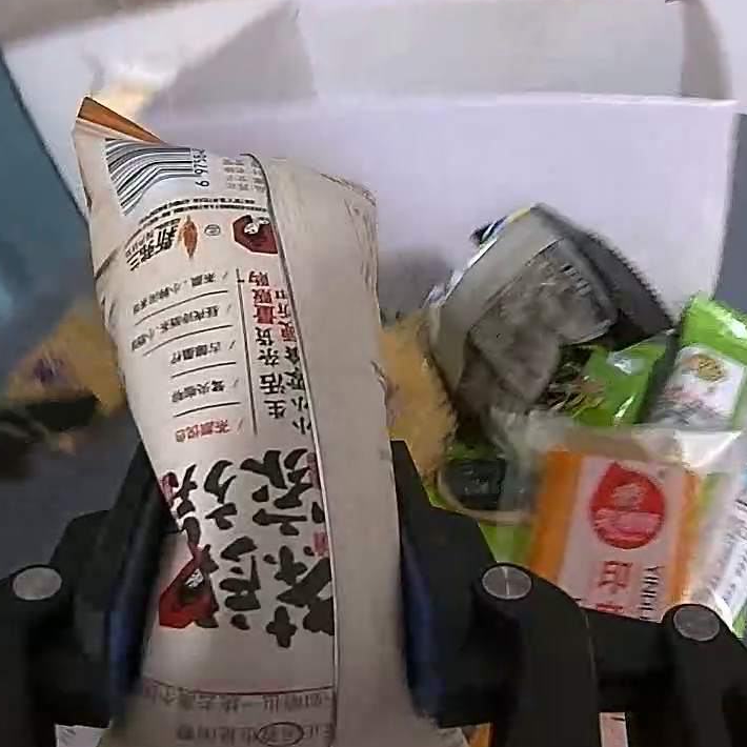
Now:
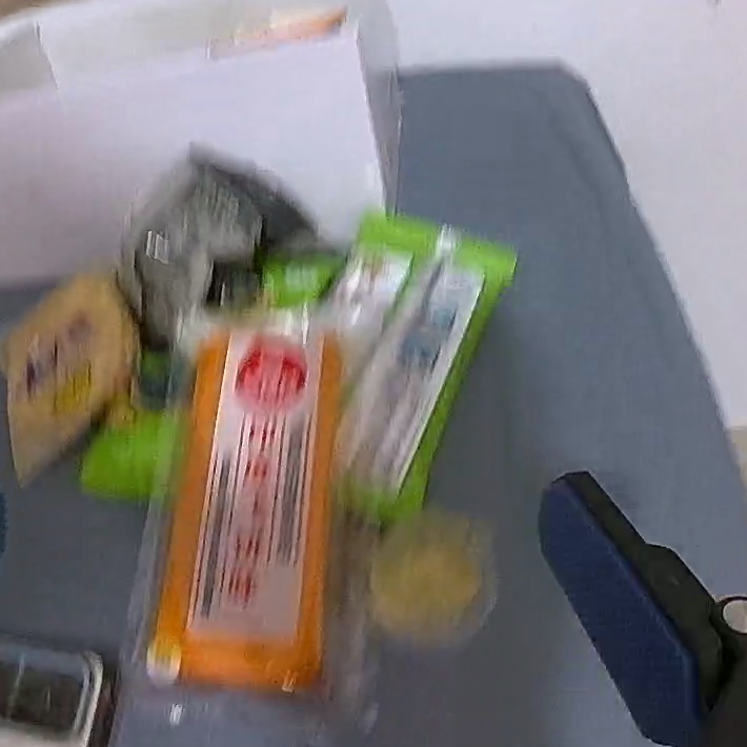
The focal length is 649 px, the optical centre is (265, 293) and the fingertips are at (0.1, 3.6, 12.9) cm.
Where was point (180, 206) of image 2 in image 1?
[521, 278]
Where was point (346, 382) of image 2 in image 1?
[695, 517]
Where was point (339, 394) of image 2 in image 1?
[689, 531]
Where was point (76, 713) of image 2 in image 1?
out of view
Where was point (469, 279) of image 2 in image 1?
out of view
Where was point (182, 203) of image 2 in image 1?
[524, 275]
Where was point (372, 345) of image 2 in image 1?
[715, 473]
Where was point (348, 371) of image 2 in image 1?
[697, 505]
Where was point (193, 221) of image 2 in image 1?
[537, 299]
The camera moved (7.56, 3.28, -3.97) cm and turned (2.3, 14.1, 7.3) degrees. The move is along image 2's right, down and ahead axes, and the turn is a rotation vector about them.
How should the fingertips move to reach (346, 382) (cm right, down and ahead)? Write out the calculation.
Same point in image 1: (695, 517)
Lens distortion: too large to triangulate
Depth by eye ~ 25.8 cm
Right of the camera = (x - centre x) * depth / focal length = (346 - 265) * 25.8 / 649 = 3.2 cm
Down from the camera = (y - centre y) * depth / focal length = (382 - 293) * 25.8 / 649 = 3.5 cm
From the fingertips = (right, down, depth) - fingertips = (3.2, 3.5, 25.8) - (0.1, 3.6, 12.9) = (3.1, -0.1, 12.9) cm
Between the fingers? no
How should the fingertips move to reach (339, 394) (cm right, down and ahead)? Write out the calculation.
Same point in image 1: (689, 531)
Lens distortion: too large to triangulate
Depth by eye ~ 23.1 cm
Right of the camera = (x - centre x) * depth / focal length = (339 - 265) * 23.1 / 649 = 2.6 cm
Down from the camera = (y - centre y) * depth / focal length = (394 - 293) * 23.1 / 649 = 3.6 cm
From the fingertips = (right, down, depth) - fingertips = (2.6, 3.6, 23.1) - (0.1, 3.6, 12.9) = (2.5, 0.0, 10.2) cm
Between the fingers? no
